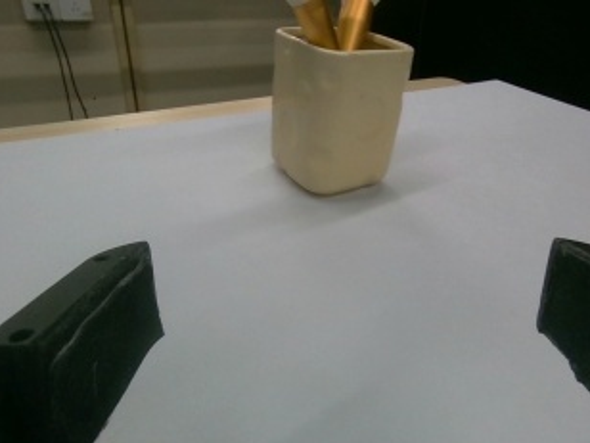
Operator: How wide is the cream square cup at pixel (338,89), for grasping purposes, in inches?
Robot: 3.8 inches
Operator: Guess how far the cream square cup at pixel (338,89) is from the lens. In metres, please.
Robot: 0.271 metres
